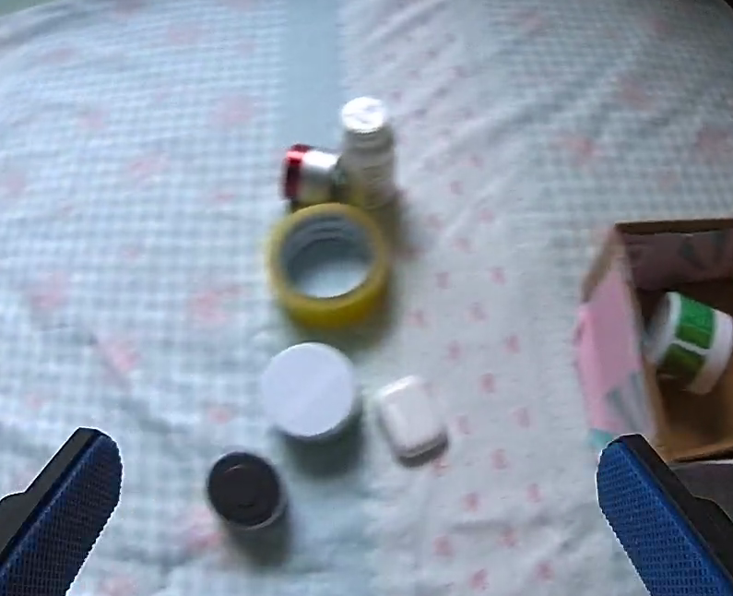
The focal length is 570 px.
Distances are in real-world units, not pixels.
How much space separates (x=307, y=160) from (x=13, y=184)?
1.132 feet

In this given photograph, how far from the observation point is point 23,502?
79 mm

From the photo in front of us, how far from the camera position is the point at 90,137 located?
554mm

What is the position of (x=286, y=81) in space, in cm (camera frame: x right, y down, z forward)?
(-8.7, -23.3, 57.8)

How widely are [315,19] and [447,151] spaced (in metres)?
0.250

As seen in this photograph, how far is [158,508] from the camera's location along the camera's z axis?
0.398 meters

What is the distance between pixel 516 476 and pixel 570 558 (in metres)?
0.078

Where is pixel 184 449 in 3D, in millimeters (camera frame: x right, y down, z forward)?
(-142, 120, 419)

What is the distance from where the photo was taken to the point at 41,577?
7.4 cm

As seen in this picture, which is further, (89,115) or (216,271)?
(89,115)

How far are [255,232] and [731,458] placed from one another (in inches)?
16.84

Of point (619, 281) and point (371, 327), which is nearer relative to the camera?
point (619, 281)

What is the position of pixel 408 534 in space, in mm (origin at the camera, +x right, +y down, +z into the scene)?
(31, 174, 392)

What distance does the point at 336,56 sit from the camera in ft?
1.941

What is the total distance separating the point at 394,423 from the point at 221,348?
154 millimetres

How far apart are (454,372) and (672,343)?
0.173 metres

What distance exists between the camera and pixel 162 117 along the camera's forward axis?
56.2 cm

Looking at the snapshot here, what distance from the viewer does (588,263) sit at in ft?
1.572

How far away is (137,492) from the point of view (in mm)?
403

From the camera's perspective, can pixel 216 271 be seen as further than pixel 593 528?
Yes

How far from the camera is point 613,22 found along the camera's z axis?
61.3cm

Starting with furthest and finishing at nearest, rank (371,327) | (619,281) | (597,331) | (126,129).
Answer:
(126,129)
(371,327)
(597,331)
(619,281)

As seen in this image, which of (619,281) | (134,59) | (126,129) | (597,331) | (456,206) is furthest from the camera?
(134,59)
